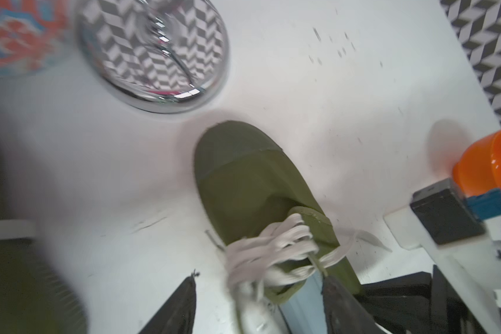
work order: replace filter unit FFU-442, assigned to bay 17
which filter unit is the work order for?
the work order is for filter unit FFU-442.
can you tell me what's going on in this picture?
a close-up from above shows an olive green shoe-like item with pale laces near dark gripper fingers, with a shiny round metallic object, something orange and a few other partly visible things around it.
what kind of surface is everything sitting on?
a plain white surface
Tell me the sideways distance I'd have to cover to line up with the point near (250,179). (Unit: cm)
0.5 cm right
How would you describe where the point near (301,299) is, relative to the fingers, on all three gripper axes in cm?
5.8 cm right, 11.7 cm down, 6.1 cm forward
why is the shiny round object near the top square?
it isn't square, it's round with a shiny metallic rim.
